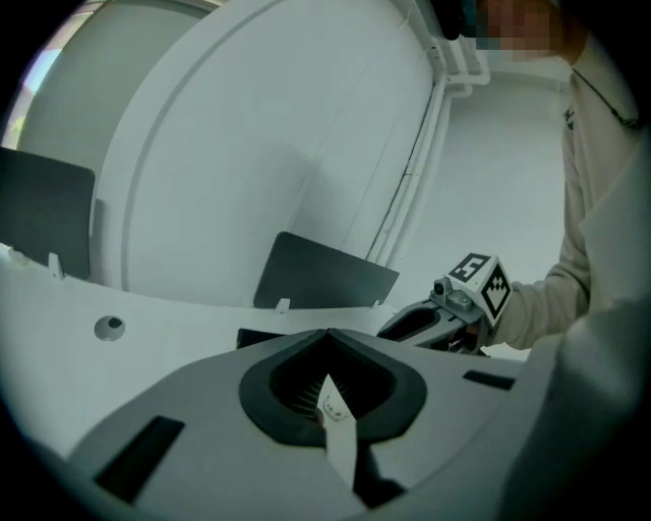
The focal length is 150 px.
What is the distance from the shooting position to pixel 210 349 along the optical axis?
23.2 cm

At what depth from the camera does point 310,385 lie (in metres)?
0.08

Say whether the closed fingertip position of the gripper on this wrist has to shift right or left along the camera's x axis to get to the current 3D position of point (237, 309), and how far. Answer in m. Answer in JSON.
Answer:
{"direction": "left", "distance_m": 0.258}

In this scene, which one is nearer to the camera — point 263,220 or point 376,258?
point 263,220

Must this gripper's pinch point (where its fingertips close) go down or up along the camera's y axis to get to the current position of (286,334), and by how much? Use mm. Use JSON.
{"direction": "down", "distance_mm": 157}

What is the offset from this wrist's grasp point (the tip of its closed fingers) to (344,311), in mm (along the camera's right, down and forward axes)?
(69, 192, 549)

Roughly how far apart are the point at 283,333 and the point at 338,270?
0.28 meters

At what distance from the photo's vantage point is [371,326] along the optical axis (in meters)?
0.63

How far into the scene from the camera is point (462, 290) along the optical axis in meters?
0.17

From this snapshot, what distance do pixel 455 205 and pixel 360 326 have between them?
0.96 metres

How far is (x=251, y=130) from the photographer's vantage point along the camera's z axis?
1.039 feet

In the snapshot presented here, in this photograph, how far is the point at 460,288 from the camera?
0.17 metres

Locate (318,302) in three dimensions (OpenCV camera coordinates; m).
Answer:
(-0.031, 0.172, 0.562)

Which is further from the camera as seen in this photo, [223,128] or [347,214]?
[347,214]

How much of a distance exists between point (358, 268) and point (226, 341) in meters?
0.51

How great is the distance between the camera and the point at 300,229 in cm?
53.7

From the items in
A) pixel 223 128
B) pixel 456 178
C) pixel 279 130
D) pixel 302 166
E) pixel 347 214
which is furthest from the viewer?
pixel 456 178

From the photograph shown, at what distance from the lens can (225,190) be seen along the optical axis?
34.4 cm

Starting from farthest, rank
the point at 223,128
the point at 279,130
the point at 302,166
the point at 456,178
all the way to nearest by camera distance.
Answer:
the point at 456,178, the point at 302,166, the point at 279,130, the point at 223,128

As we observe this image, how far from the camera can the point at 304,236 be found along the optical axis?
1.842 ft

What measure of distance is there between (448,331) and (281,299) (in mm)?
416

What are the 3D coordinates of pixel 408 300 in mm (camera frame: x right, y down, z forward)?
(518, 279, 891)

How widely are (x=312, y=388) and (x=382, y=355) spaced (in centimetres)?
5.4

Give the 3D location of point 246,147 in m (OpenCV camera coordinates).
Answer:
(-0.214, -0.294, 0.330)

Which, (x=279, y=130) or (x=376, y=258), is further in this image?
(x=376, y=258)

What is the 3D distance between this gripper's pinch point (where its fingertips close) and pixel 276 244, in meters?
0.30

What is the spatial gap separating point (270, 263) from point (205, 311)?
0.21m
